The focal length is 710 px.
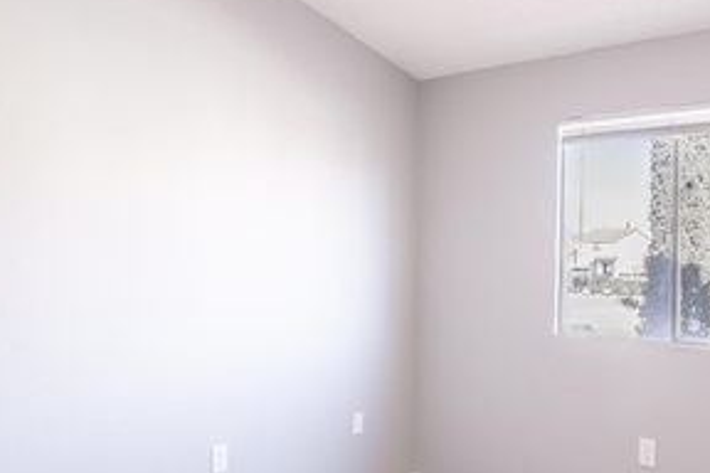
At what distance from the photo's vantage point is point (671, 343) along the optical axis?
115 inches

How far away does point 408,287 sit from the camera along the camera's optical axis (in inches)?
152

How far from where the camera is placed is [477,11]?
10.0 feet

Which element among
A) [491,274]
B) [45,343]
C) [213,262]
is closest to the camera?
[45,343]

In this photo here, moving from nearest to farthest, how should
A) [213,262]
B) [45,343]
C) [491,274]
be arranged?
[45,343]
[213,262]
[491,274]

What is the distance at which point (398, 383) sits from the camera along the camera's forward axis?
150 inches

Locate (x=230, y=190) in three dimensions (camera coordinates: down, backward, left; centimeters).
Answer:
(-19, -305, 51)

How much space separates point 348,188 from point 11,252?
1.59 metres

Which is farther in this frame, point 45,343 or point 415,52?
point 415,52

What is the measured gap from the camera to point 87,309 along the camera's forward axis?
8.59ft

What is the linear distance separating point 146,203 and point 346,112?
3.86ft

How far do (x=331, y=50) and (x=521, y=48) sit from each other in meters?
0.91

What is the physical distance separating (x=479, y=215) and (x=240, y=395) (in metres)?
1.48

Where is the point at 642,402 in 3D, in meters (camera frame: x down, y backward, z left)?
(0.72, -2.99, -1.25)

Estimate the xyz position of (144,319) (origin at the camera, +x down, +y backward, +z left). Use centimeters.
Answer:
(32, -277, 79)

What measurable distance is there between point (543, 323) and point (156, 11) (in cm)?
217

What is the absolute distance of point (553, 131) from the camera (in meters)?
3.34

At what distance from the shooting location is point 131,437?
107 inches

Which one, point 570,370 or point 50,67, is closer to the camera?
point 50,67

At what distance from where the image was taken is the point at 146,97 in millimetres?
2786

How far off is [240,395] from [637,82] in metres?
2.19

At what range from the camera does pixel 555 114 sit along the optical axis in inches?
131

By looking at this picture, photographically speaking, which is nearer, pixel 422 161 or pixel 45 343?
pixel 45 343
